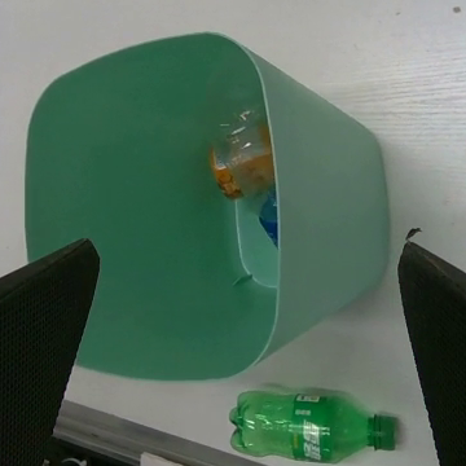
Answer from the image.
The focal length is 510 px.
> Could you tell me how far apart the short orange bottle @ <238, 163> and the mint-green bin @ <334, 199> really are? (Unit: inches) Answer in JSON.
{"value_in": 6.8}
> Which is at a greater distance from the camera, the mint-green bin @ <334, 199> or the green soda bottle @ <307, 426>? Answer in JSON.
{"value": "green soda bottle"}
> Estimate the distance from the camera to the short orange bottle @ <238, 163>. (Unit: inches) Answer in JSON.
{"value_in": 19.3}
